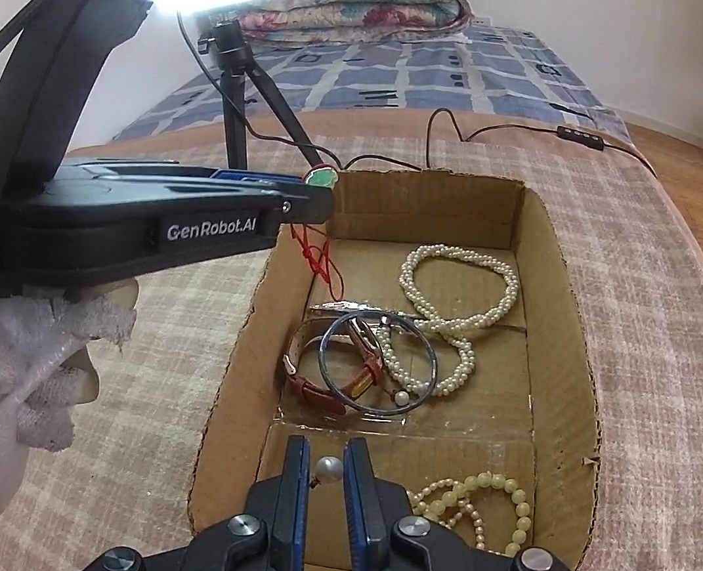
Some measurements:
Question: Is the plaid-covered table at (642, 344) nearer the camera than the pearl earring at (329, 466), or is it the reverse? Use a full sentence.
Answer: Of the pearl earring at (329, 466) and the plaid-covered table at (642, 344), the one nearer the lens is the pearl earring.

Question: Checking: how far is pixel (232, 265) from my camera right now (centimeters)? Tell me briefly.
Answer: The z-distance from the camera to pixel (232, 265) is 33.9 centimeters.

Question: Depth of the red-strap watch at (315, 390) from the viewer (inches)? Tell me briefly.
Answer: The red-strap watch at (315, 390) sits 8.7 inches from the camera.

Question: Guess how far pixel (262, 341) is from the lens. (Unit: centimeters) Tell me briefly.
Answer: Pixel (262, 341) lies at roughly 22.0 centimeters from the camera.

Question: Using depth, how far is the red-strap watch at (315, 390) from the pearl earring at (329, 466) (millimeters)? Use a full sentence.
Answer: The 3D distance between the red-strap watch at (315, 390) and the pearl earring at (329, 466) comes to 87 millimeters.

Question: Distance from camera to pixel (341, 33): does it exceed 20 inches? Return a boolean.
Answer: true

